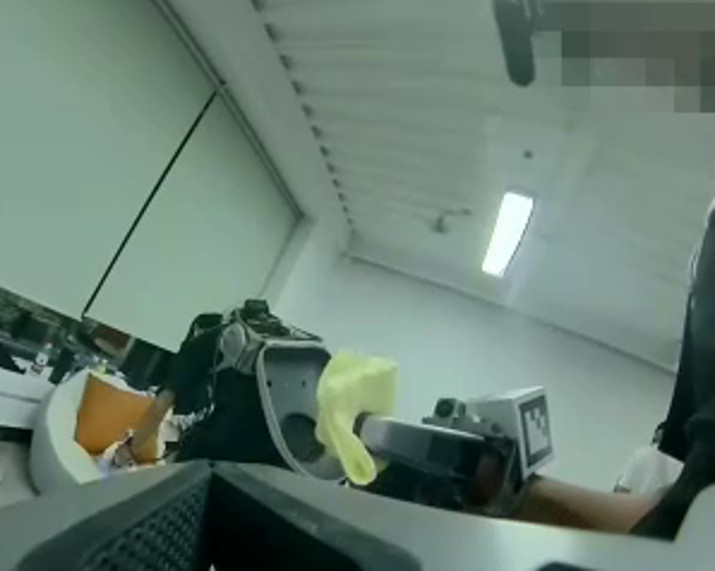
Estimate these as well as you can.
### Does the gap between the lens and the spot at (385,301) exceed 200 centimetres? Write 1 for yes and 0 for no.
1

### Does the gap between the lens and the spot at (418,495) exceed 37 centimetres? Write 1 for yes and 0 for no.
0

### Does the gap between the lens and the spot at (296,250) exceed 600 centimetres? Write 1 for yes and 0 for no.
0

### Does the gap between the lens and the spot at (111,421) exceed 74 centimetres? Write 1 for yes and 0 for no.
1

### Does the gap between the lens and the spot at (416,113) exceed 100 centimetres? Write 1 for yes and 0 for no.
1

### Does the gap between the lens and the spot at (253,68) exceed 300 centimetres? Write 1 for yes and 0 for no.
0

